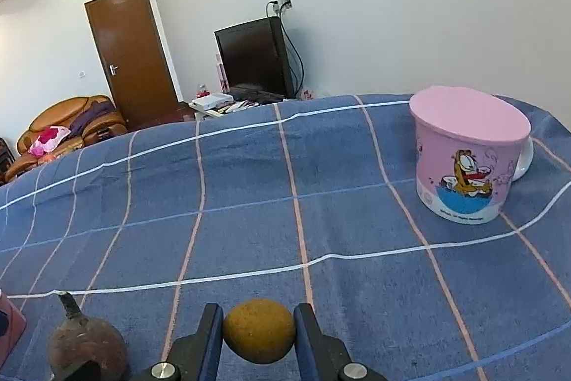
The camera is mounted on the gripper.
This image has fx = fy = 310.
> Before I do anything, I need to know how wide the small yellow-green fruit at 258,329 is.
approximately 2.6 centimeters
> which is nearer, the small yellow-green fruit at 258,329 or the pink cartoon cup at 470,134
the small yellow-green fruit
